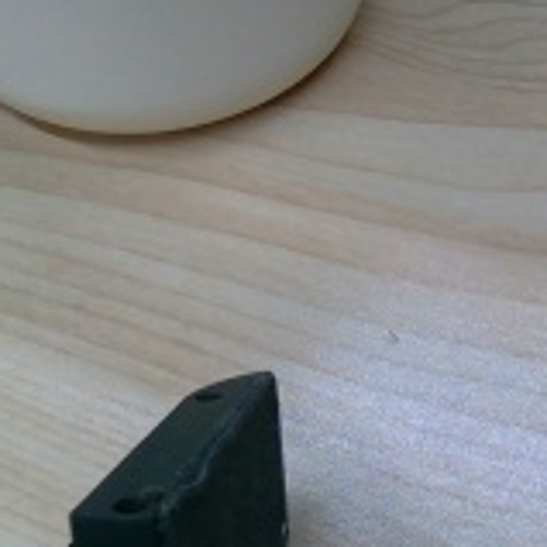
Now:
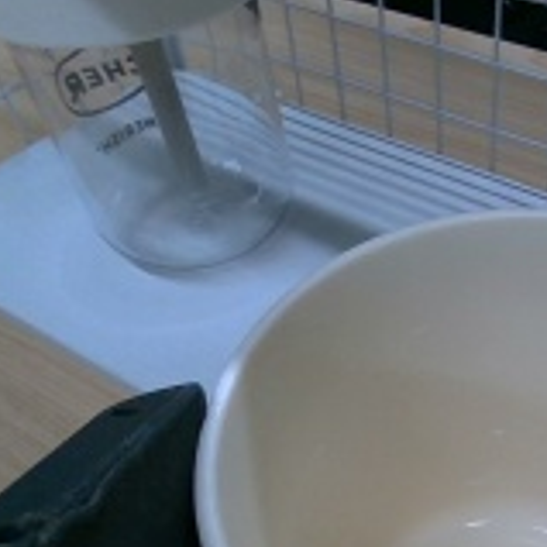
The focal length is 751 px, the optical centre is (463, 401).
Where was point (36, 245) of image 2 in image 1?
out of view
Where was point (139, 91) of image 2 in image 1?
out of view
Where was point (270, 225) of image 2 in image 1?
out of view
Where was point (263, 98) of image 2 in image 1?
out of view
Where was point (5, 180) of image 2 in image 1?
out of view
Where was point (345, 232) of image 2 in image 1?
out of view
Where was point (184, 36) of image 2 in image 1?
out of view
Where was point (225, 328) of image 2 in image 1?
out of view
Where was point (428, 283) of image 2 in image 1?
out of view
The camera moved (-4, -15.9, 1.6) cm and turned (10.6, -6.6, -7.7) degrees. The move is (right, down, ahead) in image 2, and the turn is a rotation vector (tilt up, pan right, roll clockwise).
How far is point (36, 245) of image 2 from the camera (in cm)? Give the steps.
Same point in image 1: out of view, so can't triangulate
Estimated depth ≈ 27.1 cm
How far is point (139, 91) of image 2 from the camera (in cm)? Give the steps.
Same point in image 1: out of view, so can't triangulate
Estimated depth ≈ 20.3 cm
